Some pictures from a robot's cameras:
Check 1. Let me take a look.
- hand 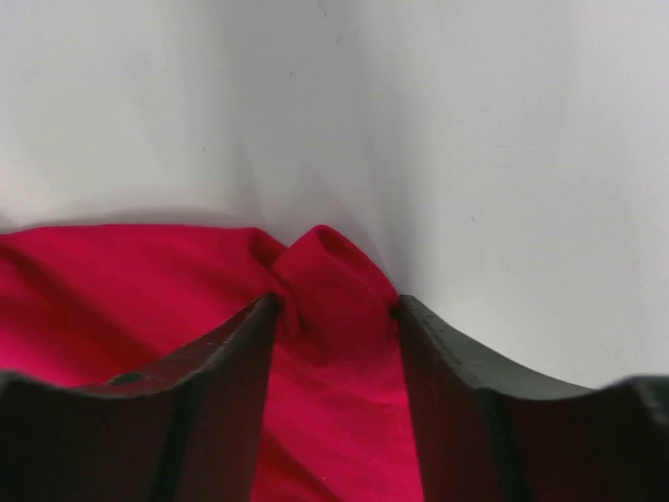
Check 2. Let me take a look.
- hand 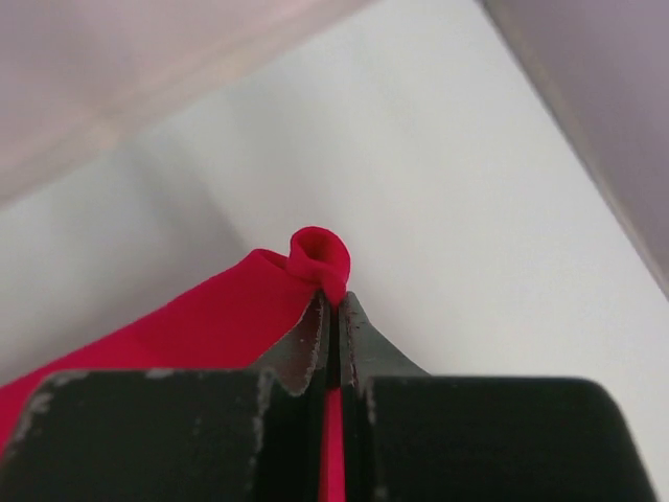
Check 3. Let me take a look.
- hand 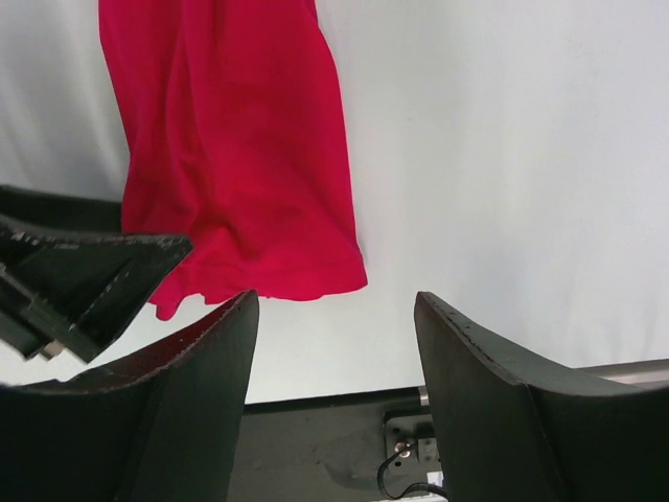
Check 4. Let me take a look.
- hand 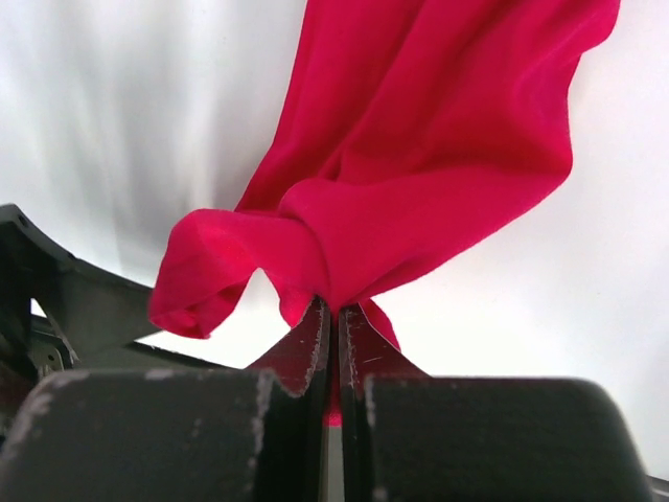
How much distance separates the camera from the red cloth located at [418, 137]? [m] 0.192 meters.
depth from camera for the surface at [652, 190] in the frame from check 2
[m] 0.343 meters.
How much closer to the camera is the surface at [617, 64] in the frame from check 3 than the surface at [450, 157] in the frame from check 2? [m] 0.065 meters.
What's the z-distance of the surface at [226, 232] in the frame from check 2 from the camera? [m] 0.305 meters.
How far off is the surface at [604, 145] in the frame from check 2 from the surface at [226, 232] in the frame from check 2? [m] 0.329 meters.
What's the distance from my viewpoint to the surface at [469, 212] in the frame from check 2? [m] 0.332 meters.
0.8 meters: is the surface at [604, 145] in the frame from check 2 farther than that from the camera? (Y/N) N.
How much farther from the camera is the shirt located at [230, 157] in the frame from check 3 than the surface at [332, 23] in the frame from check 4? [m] 0.075 meters.
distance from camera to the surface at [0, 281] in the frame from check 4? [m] 0.194 meters.
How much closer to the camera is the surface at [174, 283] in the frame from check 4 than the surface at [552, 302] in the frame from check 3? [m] 0.112 meters.
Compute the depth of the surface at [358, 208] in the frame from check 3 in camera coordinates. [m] 0.300 meters.
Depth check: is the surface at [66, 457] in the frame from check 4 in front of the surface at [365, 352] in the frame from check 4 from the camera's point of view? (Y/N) Y.
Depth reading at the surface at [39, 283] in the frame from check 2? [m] 0.284 meters.
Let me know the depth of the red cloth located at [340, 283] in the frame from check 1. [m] 0.137 meters.
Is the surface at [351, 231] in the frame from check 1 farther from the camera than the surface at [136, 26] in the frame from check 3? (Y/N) N.
